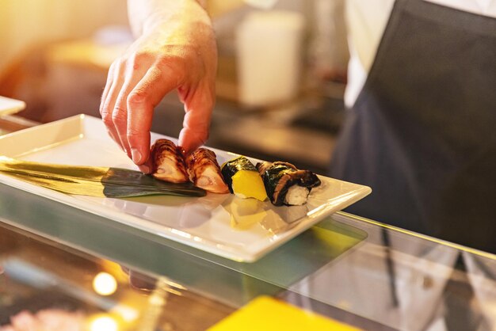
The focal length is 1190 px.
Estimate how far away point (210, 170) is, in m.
1.038
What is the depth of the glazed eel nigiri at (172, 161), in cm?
105.7
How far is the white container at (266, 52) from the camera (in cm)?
292.6
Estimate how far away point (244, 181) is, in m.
1.021
